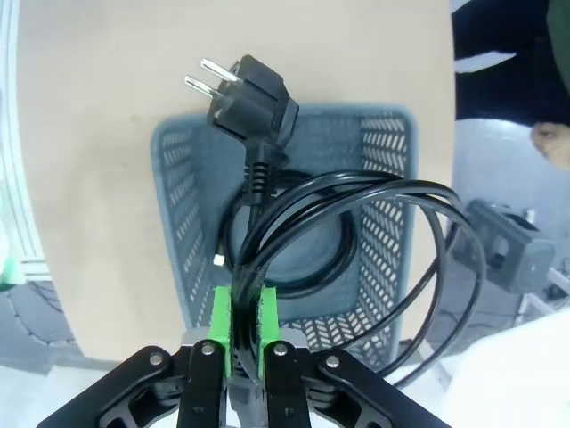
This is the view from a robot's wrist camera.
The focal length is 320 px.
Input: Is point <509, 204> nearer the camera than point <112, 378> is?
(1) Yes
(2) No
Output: 2
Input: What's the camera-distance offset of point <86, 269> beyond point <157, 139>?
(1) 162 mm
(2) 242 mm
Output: 1
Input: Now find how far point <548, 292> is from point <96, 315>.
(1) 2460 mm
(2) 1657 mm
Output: 1
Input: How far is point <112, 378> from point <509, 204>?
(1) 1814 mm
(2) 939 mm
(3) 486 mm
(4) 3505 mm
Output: 1
